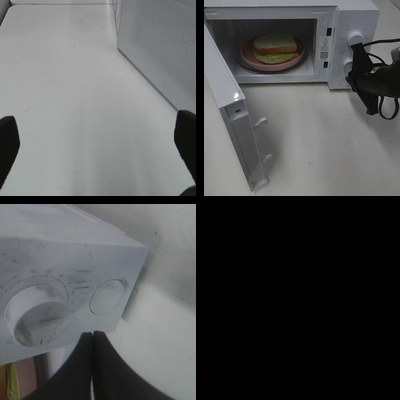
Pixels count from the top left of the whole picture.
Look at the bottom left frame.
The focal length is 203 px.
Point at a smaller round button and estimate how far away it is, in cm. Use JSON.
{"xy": [108, 296], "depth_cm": 16.7}
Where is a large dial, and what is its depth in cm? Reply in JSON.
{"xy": [36, 314], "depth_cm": 11.4}
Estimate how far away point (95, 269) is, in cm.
14.3
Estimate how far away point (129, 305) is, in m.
0.213
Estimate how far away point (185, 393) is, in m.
0.174
